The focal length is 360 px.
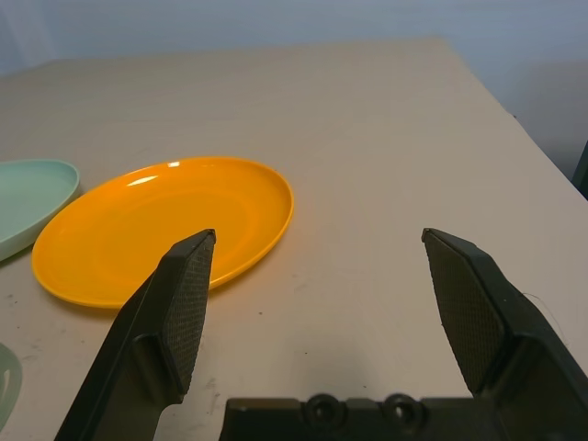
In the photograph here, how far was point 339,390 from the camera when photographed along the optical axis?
0.174 meters

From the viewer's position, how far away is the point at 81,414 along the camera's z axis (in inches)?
2.50

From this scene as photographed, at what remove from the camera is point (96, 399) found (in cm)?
6.6

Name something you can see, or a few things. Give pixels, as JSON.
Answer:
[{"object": "yellow plate", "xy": [165, 226]}]

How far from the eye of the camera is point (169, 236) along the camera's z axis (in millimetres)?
276

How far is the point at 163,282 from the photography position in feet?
0.303
